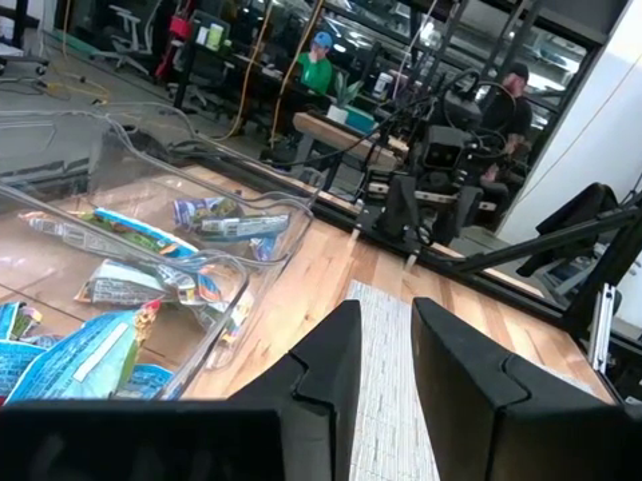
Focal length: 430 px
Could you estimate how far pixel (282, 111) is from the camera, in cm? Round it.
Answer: About 347 centimeters.
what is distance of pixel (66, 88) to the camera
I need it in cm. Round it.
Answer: Depth: 368 centimeters.
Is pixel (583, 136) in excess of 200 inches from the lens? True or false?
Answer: false
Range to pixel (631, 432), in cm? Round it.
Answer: About 3 centimeters.
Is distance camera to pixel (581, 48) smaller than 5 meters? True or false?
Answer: true
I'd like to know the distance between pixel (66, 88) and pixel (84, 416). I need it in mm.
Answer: Looks like 4376 millimeters.
